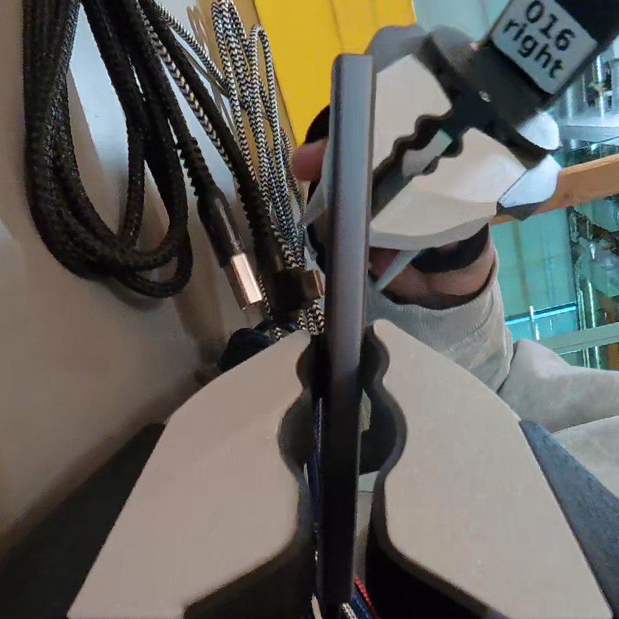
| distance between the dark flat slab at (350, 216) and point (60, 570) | 0.08 metres |
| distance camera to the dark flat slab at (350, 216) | 0.11 metres |
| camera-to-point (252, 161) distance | 0.26 metres |
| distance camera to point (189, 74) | 0.15 metres |
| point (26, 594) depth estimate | 0.07 metres |
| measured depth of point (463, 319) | 0.36 metres |
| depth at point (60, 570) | 0.07 metres |
